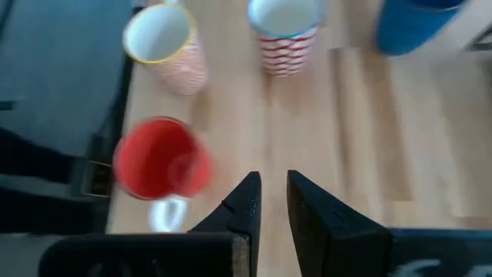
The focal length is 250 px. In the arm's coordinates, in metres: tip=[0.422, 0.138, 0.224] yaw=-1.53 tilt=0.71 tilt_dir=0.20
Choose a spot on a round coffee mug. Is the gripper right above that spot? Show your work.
Round coffee mug: pixel (161, 162)
Going straight down, the gripper lands at: (282, 211)
Gap right in the picture ≈ -0.152 m
Gap up in the picture ≈ 0.058 m
Picture right, in the arm's axes = (cos(yaw), sin(yaw)) = (cos(-1.53), sin(-1.53)) = (0.041, -0.999)
Picture up, in the arm's axes = (-sin(yaw), cos(yaw)) = (0.999, 0.041)
Move = gap right × picture right + gap up × picture up = -0.152 × (0.041, -0.999) + 0.058 × (0.999, 0.041) = (0.052, 0.154) m
Target = tip + move = (0.422, 0.138) + (0.052, 0.154) = (0.474, 0.292) m
Length of the move = √(0.052² + 0.154²) = 0.163 m
Lined up (within 0.02 m)? 0.163 ≥ 0.02, so no
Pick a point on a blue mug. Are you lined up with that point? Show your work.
Blue mug: pixel (412, 18)
Going straight down, the gripper lands at: (282, 211)
Gap right in the picture ≈ 0.161 m
Gap up in the picture ≈ 0.211 m
Picture right, in the arm's axes = (cos(yaw), sin(yaw)) = (cos(-1.53), sin(-1.53)) = (0.041, -0.999)
Picture up, in the arm's axes = (-sin(yaw), cos(yaw)) = (0.999, 0.041)
Move = gap right × picture right + gap up × picture up = 0.161 × (0.041, -0.999) + 0.211 × (0.999, 0.041) = (0.217, -0.152) m
Target = tip + move = (0.422, 0.138) + (0.217, -0.152) = (0.639, -0.014) m
Length of the move = √(0.217² + (-0.152)²) = 0.265 m
Lined up (within 0.02 m)? 0.265 ≥ 0.02, so no
